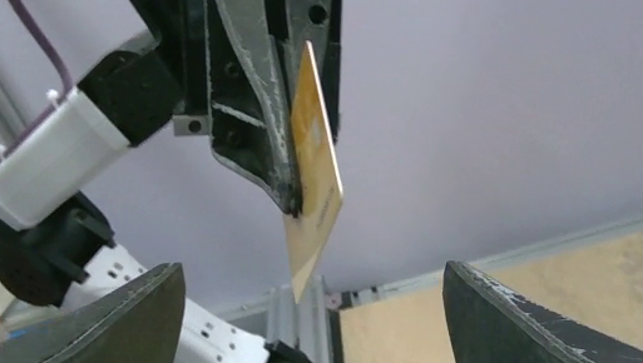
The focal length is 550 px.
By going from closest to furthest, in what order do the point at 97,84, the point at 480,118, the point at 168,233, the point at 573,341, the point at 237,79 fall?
the point at 573,341 → the point at 237,79 → the point at 97,84 → the point at 480,118 → the point at 168,233

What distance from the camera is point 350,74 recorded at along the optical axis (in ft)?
2.299

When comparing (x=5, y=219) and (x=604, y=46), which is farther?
(x=604, y=46)

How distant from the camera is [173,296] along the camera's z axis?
13.4 cm

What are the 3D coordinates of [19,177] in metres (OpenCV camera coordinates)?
(-0.241, -0.004, 0.431)

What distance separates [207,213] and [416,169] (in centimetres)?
30.7

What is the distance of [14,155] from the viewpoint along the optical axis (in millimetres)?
425

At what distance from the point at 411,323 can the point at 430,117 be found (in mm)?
281

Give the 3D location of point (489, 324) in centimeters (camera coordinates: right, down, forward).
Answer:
(3.3, 2.8, 10.8)

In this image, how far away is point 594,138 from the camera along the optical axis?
0.761m

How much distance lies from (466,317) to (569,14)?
66.1 cm

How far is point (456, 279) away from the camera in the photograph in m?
0.133

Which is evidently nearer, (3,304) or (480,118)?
(480,118)

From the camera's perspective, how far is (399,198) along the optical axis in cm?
79.4

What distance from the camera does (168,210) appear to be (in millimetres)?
785

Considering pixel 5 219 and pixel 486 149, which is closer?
pixel 5 219

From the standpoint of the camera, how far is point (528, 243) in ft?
2.765

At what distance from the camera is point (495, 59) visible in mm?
700

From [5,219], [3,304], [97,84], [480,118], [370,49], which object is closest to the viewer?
[97,84]

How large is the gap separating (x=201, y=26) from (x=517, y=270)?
25.57 inches

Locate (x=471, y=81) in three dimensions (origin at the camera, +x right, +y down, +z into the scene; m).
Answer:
(0.196, -0.130, 0.712)

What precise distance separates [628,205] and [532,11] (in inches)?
13.87

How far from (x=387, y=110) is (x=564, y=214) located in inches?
12.90
